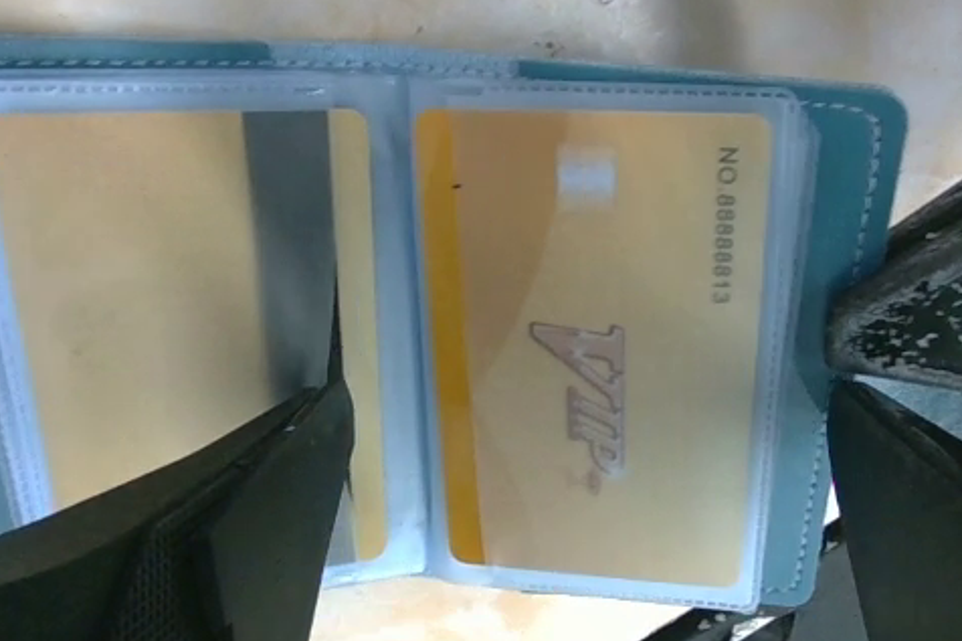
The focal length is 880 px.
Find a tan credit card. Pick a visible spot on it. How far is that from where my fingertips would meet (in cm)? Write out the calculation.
Where the fingertips would meet: at (584, 405), depth ≈ 14.9 cm
Tan credit card: at (591, 209), depth ≈ 13.4 cm
Ahead = object depth − fingertip depth = 13.4 − 14.9 = -1.5 cm
Right of the fingertips ≈ 0.1 cm
Down from the fingertips ≈ -3.2 cm
Total distance = √(ahead² + right² + down²) = √((-1.5)² + 0.1² + (-3.2)²) = 3.5 cm
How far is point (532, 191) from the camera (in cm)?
13.5
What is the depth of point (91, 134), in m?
0.127
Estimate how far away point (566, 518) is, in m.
0.158
